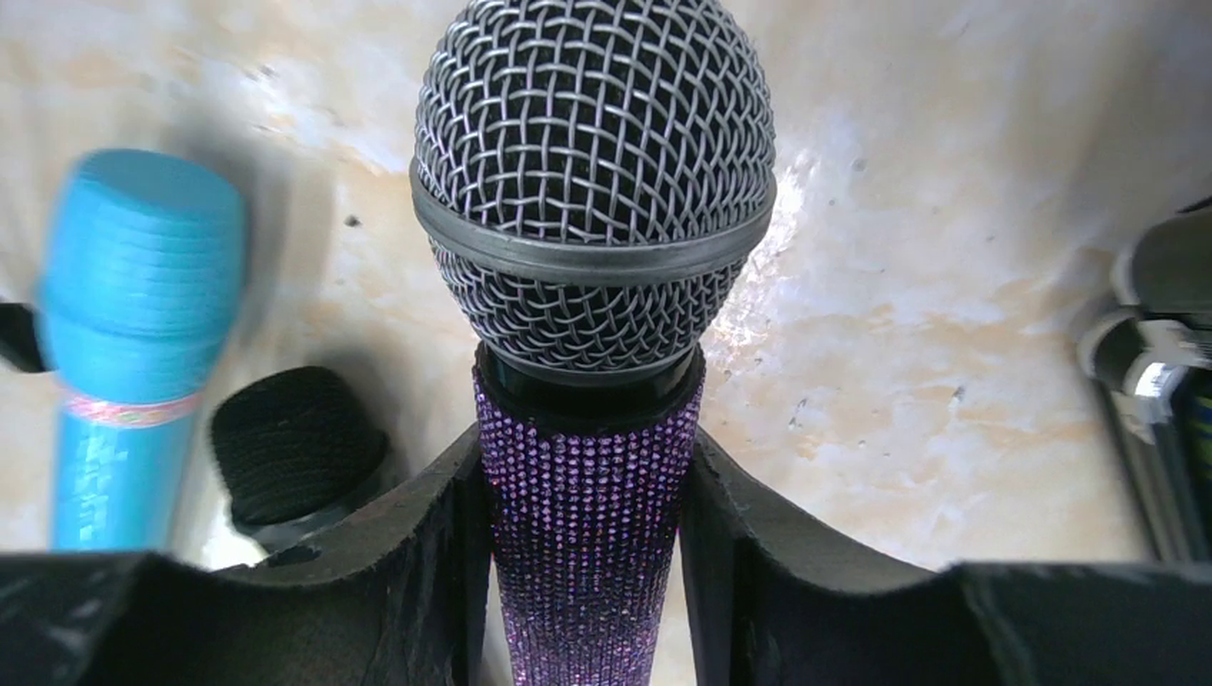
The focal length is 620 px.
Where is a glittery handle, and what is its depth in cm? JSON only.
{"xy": [586, 489], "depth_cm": 9.9}
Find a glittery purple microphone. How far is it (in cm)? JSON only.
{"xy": [595, 157], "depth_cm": 6.6}
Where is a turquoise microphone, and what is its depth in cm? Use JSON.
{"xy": [140, 285], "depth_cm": 15.1}
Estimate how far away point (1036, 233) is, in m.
0.177
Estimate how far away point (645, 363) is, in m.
0.087
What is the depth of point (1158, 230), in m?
0.132
